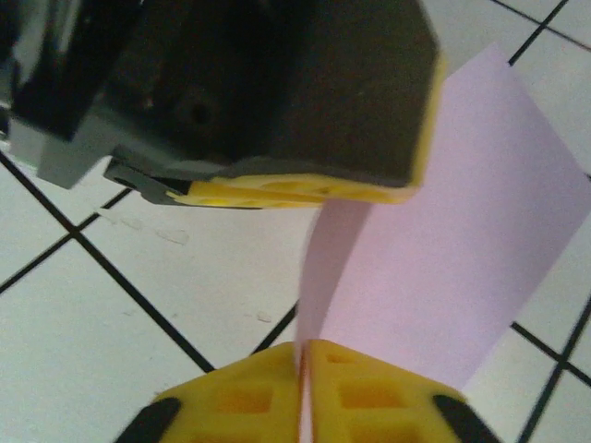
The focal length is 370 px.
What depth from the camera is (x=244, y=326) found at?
153 mm

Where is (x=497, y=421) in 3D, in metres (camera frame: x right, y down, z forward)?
(0.080, 0.077, 0.143)

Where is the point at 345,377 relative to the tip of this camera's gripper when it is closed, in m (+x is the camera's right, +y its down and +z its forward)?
(0.008, -0.005, -0.023)

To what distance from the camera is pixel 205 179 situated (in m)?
0.063

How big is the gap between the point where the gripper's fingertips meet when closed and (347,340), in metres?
0.064

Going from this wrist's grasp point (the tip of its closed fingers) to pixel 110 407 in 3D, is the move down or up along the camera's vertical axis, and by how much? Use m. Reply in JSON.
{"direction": "down", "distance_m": 0.035}

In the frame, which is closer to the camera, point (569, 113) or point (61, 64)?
point (61, 64)

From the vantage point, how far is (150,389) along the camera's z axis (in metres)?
0.141

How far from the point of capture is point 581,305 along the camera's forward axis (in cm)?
16.4

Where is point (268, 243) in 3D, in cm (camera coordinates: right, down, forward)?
(-1.2, 0.8, 16.9)

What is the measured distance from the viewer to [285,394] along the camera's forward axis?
6.5 centimetres

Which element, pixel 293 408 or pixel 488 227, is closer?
pixel 293 408

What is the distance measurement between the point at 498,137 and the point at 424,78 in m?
0.165

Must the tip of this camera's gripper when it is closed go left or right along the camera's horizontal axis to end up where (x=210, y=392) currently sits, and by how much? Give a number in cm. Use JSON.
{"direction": "left", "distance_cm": 1.8}

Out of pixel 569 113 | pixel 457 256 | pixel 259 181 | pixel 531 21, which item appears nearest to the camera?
pixel 259 181

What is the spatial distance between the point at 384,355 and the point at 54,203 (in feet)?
0.545

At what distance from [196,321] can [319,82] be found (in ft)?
0.413

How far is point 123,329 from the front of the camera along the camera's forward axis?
15.0 cm

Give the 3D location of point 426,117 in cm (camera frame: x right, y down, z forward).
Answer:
(2.5, -2.0, 6.9)

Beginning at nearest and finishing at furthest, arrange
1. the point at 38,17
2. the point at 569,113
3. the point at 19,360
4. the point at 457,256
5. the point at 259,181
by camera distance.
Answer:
the point at 38,17 → the point at 259,181 → the point at 19,360 → the point at 457,256 → the point at 569,113

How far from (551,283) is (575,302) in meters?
0.012

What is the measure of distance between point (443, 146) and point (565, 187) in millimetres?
67

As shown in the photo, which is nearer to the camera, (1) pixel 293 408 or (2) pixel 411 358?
(1) pixel 293 408

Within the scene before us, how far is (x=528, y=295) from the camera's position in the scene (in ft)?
0.542

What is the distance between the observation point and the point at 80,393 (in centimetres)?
13.9

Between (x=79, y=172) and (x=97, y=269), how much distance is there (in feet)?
0.335

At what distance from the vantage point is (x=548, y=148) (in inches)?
7.94
